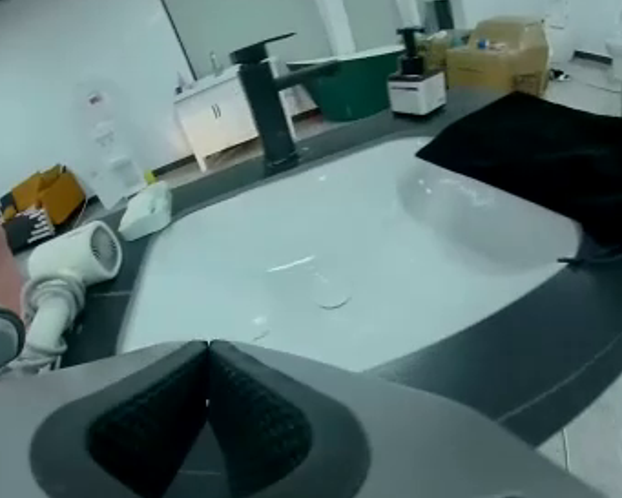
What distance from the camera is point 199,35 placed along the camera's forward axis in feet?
7.11

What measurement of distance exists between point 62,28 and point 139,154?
1.66m

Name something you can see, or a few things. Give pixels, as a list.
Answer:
- bag (580, 172)

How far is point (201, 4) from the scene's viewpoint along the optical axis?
1991mm

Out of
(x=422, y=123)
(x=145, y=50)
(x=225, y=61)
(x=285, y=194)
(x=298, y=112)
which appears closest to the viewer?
(x=285, y=194)

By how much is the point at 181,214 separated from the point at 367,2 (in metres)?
3.54

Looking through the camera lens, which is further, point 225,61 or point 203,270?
point 225,61

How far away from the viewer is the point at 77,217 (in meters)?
2.30

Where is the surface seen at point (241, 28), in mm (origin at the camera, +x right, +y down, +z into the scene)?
(-559, -2279, 2283)

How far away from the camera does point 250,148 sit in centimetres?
264.7

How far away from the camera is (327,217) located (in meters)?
0.32

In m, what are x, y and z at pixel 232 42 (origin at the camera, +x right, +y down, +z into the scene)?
(-0.676, -2.144, 2.333)

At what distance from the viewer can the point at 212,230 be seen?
0.34 m

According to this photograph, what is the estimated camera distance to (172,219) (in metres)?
0.36

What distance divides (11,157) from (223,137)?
2.74 meters

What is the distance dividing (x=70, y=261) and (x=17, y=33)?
356.1 cm

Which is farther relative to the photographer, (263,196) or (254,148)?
(254,148)

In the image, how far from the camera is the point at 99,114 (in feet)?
6.38
